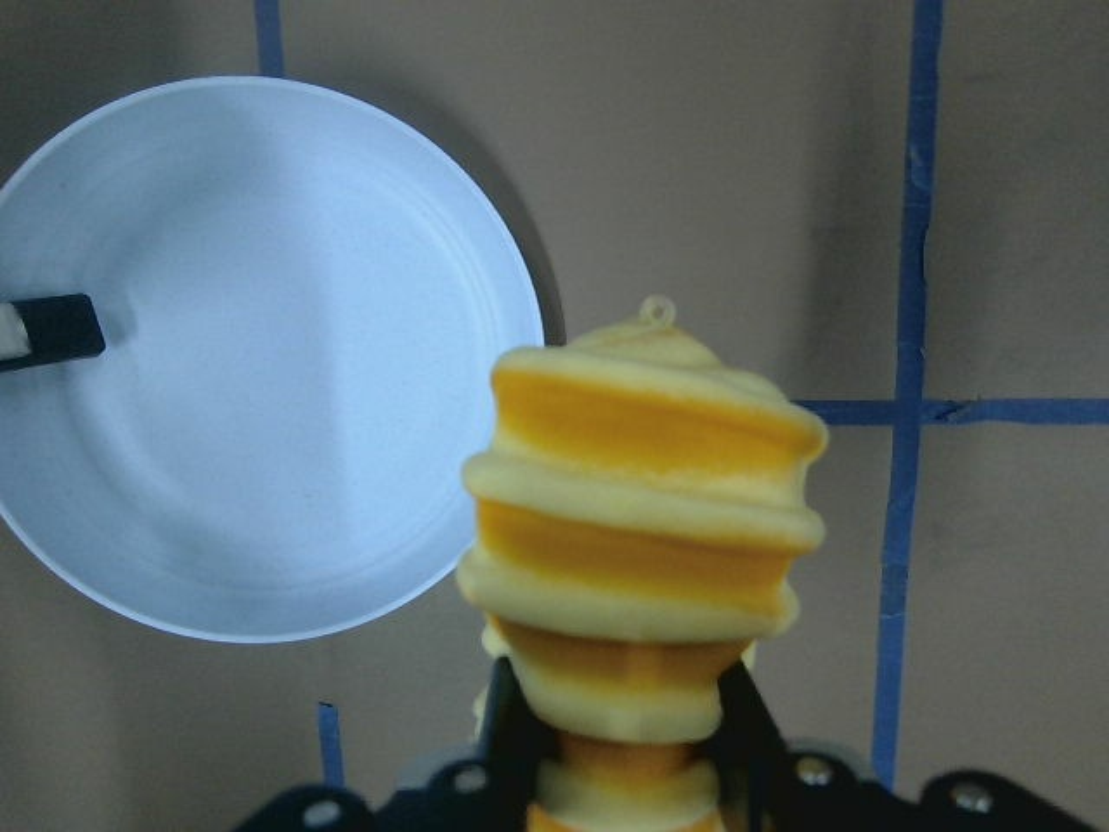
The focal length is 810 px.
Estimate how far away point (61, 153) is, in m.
0.284
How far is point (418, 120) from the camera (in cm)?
31.2
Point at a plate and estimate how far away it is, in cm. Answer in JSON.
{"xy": [309, 290], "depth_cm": 33.1}
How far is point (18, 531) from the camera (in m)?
0.302
